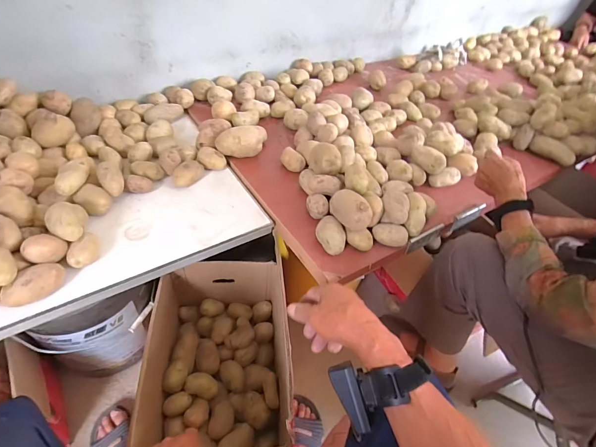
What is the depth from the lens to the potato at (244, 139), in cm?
82.1
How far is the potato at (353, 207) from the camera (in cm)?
64.4
